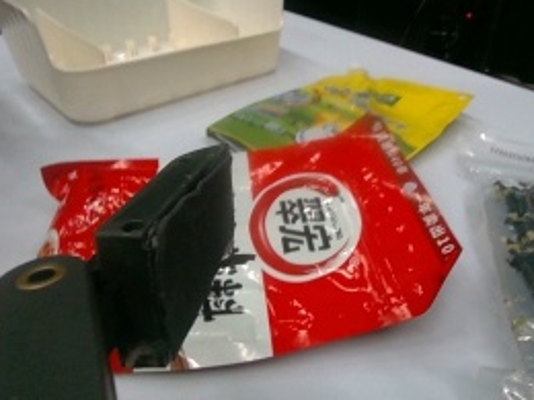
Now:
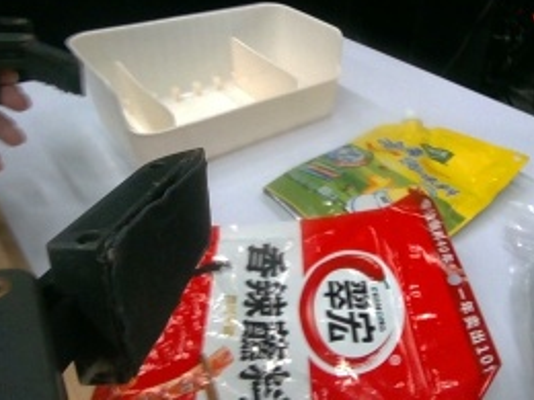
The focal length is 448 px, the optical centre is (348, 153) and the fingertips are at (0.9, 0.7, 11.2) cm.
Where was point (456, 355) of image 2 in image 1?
[417, 250]
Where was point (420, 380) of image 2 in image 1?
[381, 276]
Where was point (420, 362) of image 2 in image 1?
[379, 260]
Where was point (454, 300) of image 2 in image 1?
[412, 204]
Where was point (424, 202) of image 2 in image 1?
[375, 124]
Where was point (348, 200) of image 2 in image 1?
[296, 132]
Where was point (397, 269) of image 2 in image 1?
[352, 185]
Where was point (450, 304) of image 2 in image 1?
[408, 208]
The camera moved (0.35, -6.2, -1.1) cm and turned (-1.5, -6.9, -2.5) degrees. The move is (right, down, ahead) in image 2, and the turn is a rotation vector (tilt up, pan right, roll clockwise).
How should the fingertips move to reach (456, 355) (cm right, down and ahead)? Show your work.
Same point in image 1: (417, 250)
Lens distortion: small
Without the rotation = (417, 250) rotated by (1.5, 6.9, 2.5) degrees = (469, 244)
Shift in y = 244 - 355 = -111 px
Pixels from centre = 244 - 153 = 91 px
Depth = (focal length * move down - pixels from centre * move ahead) / shift = (448 * (-6.2) - 91 * (-1.1)) / (-111) = (-2777.6 - (-100.1)) / (-111) = -2677.5 / (-111) = 24.1 cm
Right of the camera ≈ 5.9 cm
Down from the camera ≈ 11.0 cm
From the fingertips = (right, down, depth) - fingertips = (5.9, 11.0, 24.1) - (0.9, 0.7, 11.2) = (5.0, 10.3, 12.9) cm
If I closed now, would that point be between the fingertips? no
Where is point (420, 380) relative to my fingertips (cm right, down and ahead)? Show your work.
Same point in image 1: (381, 276)
Lens distortion: small
Without the rotation = (381, 276) rotated by (1.5, 6.9, 2.5) degrees = (430, 268)
Shift in y = 268 - 380 = -112 px
Pixels from centre = 268 - 153 = 115 px
Depth = (focal length * move down - pixels from centre * move ahead) / shift = (448 * (-6.2) - 115 * (-1.1)) / (-112) = (-2777.6 - (-126.5)) / (-112) = -2651.1 / (-112) = 23.7 cm
Right of the camera ≈ 3.9 cm
Down from the camera ≈ 12.2 cm
From the fingertips = (right, down, depth) - fingertips = (3.9, 12.2, 23.7) - (0.9, 0.7, 11.2) = (3.0, 11.5, 12.5) cm
If I closed now, would that point be between the fingertips? no
